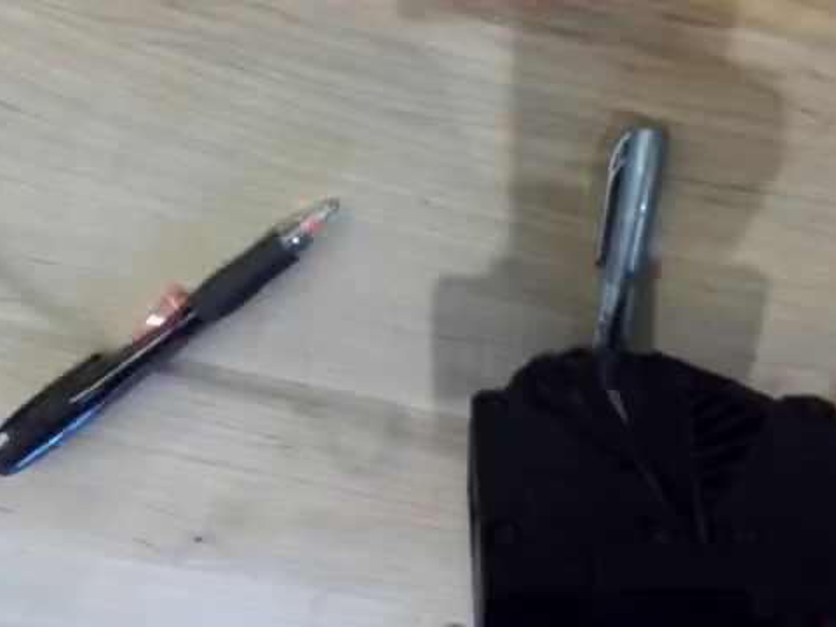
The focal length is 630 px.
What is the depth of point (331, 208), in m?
0.18
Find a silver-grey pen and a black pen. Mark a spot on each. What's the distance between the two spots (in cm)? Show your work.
Silver-grey pen: pixel (627, 208), depth ≈ 17.8 cm
Black pen: pixel (154, 331), depth ≈ 19.0 cm
Gap across the image ≈ 14.3 cm
Depth gap = 19.0 - 17.8 = 1.2 cm
Straight-line distance = √(gap across the image² + depth gap²) = √(14.3² + 1.2²) = 14.4 cm
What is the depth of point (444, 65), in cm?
16.9
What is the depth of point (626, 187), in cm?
17.6
